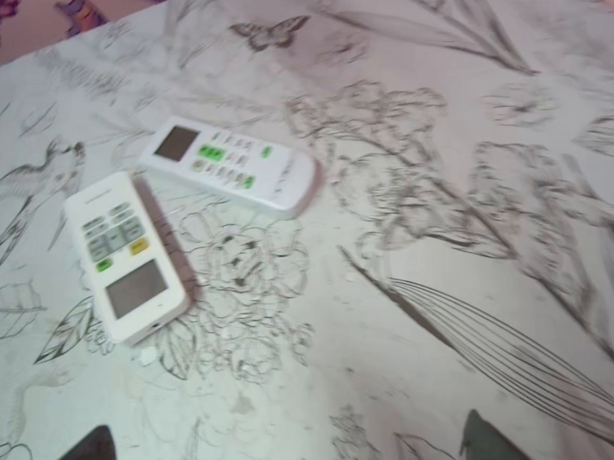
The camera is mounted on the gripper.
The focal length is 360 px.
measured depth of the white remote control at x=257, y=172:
11 inches
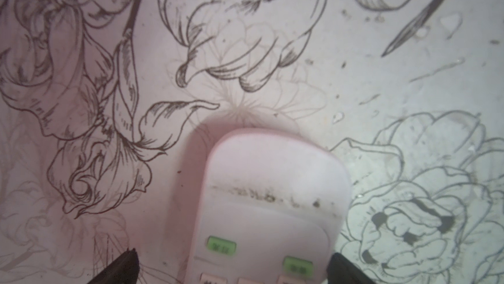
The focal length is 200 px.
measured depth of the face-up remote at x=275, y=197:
3 inches
